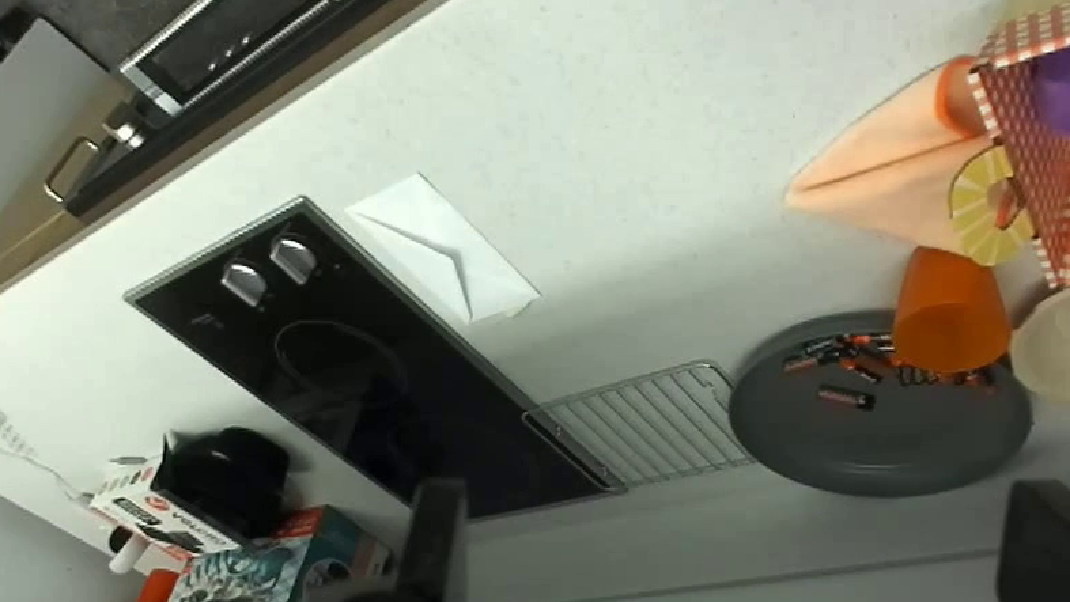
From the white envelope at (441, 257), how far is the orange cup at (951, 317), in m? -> 0.43 m.
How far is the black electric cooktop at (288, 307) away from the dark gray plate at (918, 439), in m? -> 0.62 m.
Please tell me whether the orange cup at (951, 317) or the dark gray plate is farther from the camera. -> The dark gray plate.
